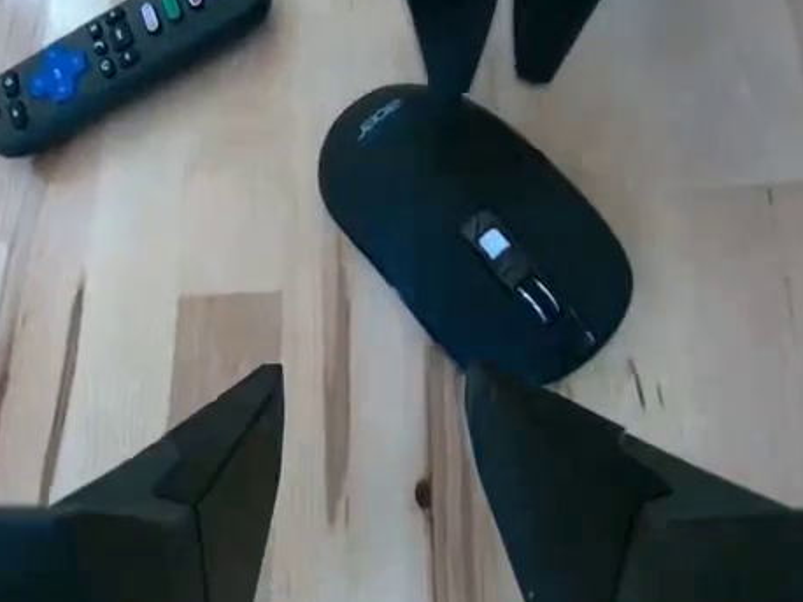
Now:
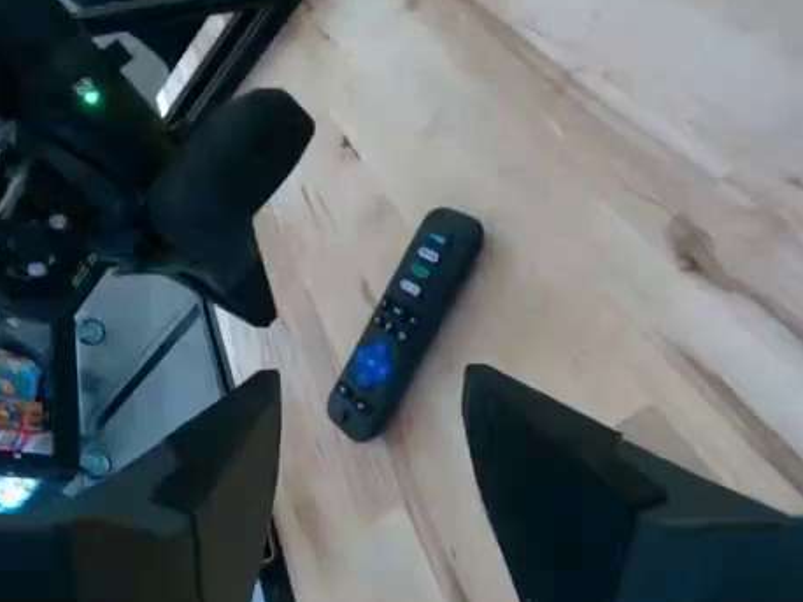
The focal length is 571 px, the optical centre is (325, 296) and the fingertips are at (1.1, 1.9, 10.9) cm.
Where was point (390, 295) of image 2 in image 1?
[123, 10]
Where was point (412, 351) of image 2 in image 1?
[116, 94]
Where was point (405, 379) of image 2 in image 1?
[91, 118]
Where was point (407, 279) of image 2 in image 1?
[152, 6]
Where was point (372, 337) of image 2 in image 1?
[73, 45]
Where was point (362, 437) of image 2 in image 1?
[0, 149]
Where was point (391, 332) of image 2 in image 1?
[98, 53]
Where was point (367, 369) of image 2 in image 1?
[48, 77]
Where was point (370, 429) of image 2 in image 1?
[18, 146]
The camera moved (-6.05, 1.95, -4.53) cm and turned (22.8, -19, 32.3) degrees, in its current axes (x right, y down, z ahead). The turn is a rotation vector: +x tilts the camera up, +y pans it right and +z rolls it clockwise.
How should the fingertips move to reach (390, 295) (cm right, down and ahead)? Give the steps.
Match in image 1: (123, 10)
Lens distortion: small
With the camera's turn undone = (123, 10) rotated by (-22.8, 19, -32.3) degrees = (277, 338)
Disparity in x = 277 - 390 = -113 px
Pixels from centre = 277 - 325 = -48 px
Depth = (focal length * move right - pixels from centre * move ahead) / disparity = (571 * (-6.05) - (-48) * (-4.53)) / (-113) = (-3454.55 - 217.44) / (-113) = -3671.99 / (-113) = 32.5 cm
Right of the camera = (x - centre x) * depth / focal length = (390 - 325) * 32.5 / 571 = 3.7 cm
Down from the camera = (y - centre y) * depth / focal length = (295 - 296) * 32.5 / 571 = -0.1 cm
Offset = (right, down, depth) - fingertips = (3.7, -0.1, 32.5) - (1.1, 1.9, 10.9) = (2.6, -2.0, 21.6) cm
Is that point where the fingertips would close? no
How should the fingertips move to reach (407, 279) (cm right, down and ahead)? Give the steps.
Match in image 1: (152, 6)
Lens distortion: small
With the camera's turn undone = (152, 6) rotated by (-22.8, 19, -32.3) degrees = (295, 322)
Disparity in x = 295 - 407 = -112 px
Pixels from centre = 295 - 325 = -30 px
Depth = (focal length * move right - pixels from centre * move ahead) / disparity = (571 * (-6.05) - (-30) * (-4.53)) / (-112) = (-3454.55 - 135.9) / (-112) = -3590.45 / (-112) = 32.1 cm
Right of the camera = (x - centre x) * depth / focal length = (407 - 325) * 32.1 / 571 = 4.6 cm
Down from the camera = (y - centre y) * depth / focal length = (279 - 296) * 32.1 / 571 = -1.0 cm
Offset = (right, down, depth) - fingertips = (4.6, -1.0, 32.1) - (1.1, 1.9, 10.9) = (3.5, -2.9, 21.2) cm
Is that point where the fingertips would close? no
